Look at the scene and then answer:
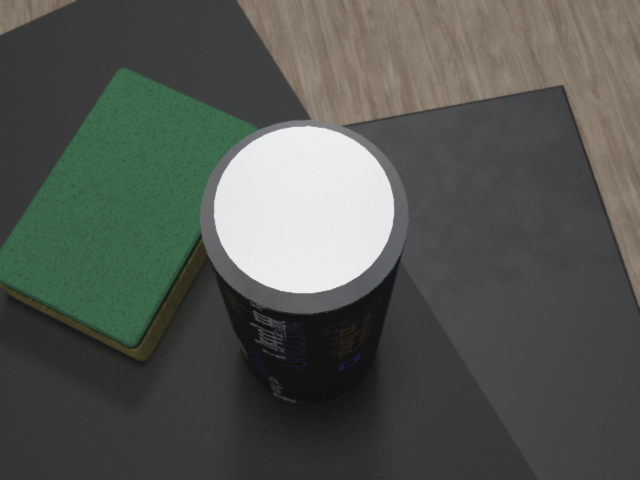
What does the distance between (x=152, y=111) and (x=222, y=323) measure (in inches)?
3.46

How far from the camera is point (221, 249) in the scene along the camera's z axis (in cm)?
22.2

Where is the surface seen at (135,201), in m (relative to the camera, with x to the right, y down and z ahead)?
(-0.070, -0.015, 0.342)

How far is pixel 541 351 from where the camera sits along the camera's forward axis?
34.9 cm

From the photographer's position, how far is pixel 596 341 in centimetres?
35.1

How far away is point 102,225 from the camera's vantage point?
33.8cm

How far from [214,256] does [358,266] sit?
0.118 feet

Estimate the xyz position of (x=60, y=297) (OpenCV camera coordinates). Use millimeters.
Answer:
(-95, 21, 329)

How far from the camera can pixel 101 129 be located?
1.156 feet

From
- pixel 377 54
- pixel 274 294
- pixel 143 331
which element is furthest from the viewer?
pixel 377 54

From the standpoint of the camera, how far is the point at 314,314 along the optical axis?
0.220 meters

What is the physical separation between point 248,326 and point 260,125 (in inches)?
5.91

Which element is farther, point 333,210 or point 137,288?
point 137,288

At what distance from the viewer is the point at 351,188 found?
0.744 feet

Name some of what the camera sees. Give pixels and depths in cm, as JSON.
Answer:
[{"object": "sponge", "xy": [122, 215], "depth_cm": 34.0}]

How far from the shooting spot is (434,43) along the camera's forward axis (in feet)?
4.185

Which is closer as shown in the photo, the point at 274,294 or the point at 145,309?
the point at 274,294

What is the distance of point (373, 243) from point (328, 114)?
1029mm
